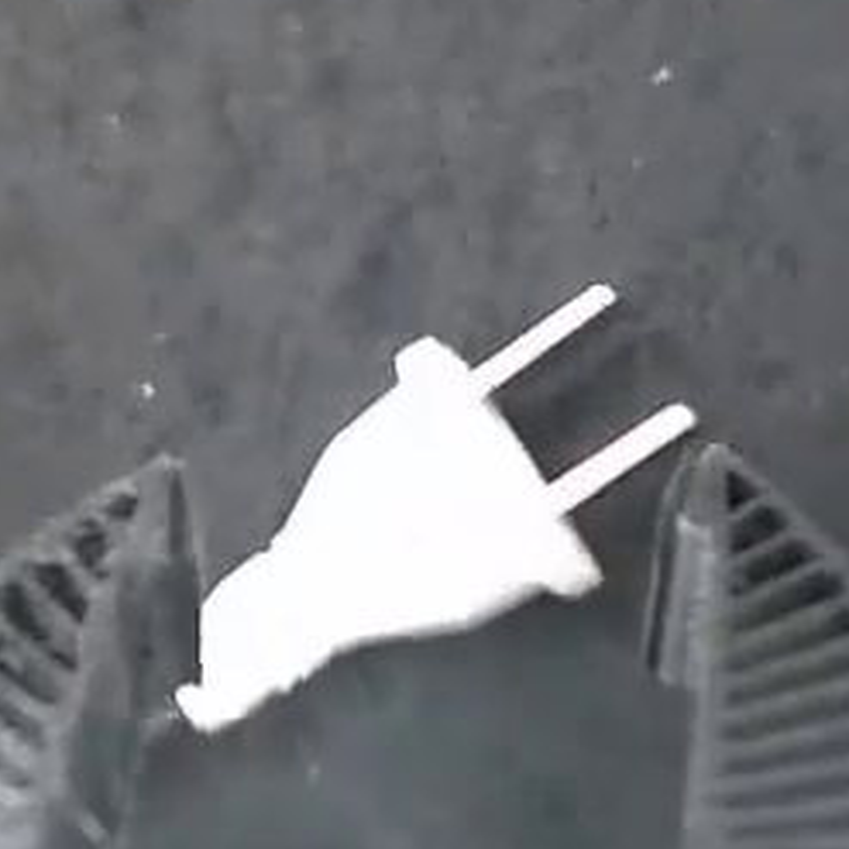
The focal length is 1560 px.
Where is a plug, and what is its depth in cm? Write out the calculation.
Location: (393, 510)
Edges: (376, 399), (462, 631)
Size in the image = √((462 − 376)² + (631 − 399)²) = 247 px
Real size ≈ 2.3 cm
Depth = focal length × real size / size in the image = 1560 × 2.3 / 247 = 14.5 cm
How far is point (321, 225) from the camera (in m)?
0.153
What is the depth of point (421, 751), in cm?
14.1
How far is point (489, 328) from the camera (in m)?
0.146
